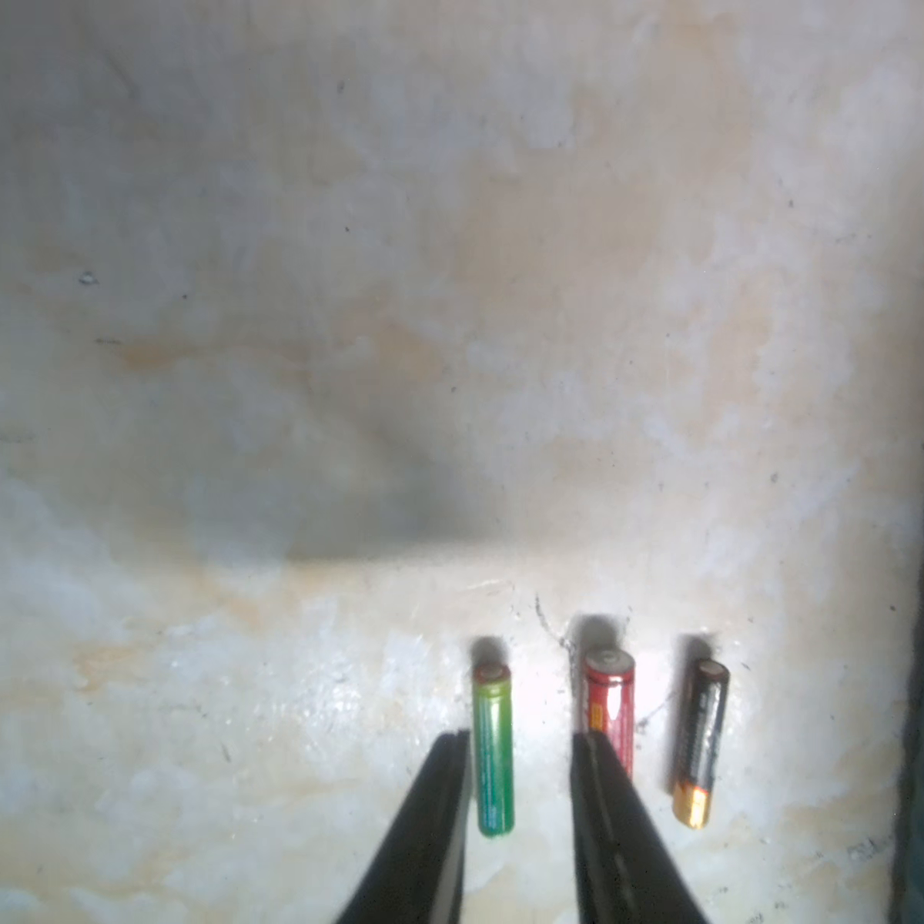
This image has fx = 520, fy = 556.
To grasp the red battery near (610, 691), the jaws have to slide right.
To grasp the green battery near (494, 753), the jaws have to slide left.
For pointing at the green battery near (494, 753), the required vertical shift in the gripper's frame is down.
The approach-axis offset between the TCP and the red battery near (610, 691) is 2.8 centimetres.
